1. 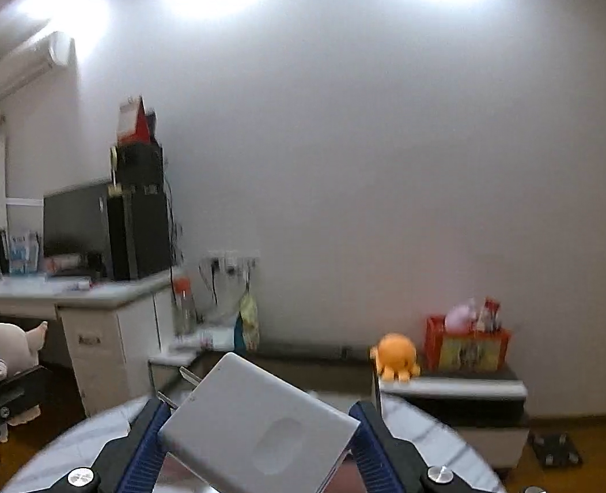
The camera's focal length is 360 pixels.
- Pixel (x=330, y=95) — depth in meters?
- about 1.44 metres
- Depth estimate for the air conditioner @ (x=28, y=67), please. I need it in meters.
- about 1.55 metres
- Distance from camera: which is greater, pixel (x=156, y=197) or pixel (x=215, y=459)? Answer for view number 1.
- pixel (x=156, y=197)
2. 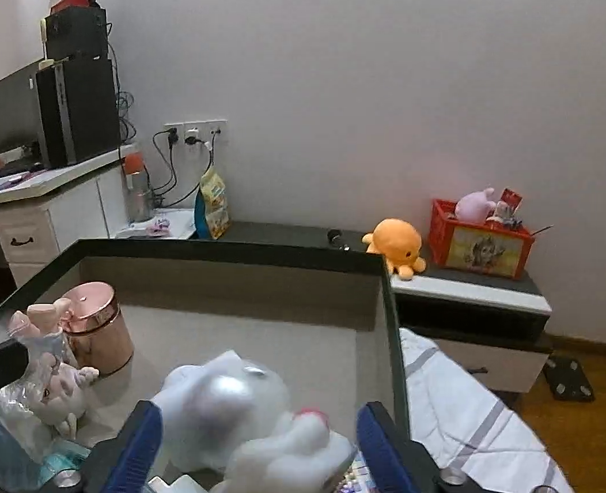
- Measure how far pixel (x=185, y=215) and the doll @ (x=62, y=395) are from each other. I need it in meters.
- about 1.21 metres
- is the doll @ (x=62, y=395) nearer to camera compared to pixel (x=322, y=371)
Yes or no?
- yes
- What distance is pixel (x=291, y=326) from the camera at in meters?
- about 0.27 metres
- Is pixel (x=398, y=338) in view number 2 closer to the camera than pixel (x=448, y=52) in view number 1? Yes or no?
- yes
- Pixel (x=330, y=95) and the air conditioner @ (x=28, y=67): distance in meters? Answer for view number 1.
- about 1.86 metres
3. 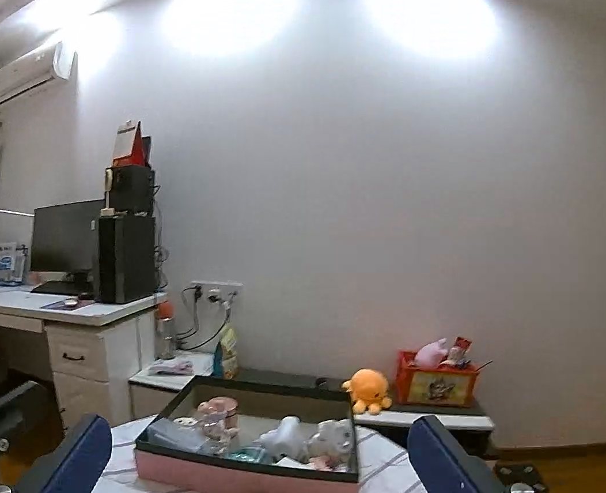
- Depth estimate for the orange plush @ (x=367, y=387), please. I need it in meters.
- about 1.24 metres
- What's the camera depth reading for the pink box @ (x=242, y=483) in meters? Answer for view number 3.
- about 0.34 metres
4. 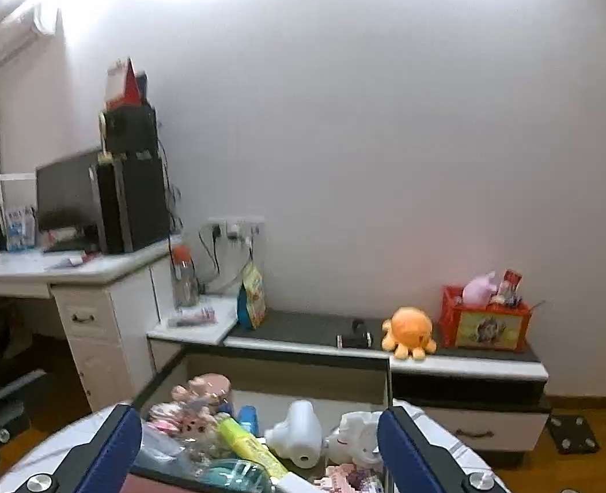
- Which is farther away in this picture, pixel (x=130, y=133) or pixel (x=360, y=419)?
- pixel (x=130, y=133)
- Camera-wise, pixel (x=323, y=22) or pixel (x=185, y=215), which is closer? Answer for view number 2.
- pixel (x=323, y=22)
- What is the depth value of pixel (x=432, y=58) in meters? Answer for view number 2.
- about 1.02 metres
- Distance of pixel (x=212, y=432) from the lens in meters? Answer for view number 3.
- about 0.41 metres
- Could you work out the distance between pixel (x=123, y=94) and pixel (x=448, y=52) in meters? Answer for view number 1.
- about 1.59 metres
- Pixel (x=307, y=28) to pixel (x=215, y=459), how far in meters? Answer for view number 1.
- about 1.72 metres
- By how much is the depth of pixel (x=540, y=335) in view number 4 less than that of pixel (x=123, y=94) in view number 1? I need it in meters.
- 0.30 metres
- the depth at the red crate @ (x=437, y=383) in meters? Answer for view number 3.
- about 1.29 metres
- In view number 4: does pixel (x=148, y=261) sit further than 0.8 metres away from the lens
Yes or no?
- yes
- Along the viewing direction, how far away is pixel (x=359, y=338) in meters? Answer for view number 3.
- about 1.54 metres
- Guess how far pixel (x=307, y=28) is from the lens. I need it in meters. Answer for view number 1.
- about 1.42 metres
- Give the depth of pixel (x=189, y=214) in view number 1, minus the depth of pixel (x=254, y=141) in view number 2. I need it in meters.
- 0.37 metres
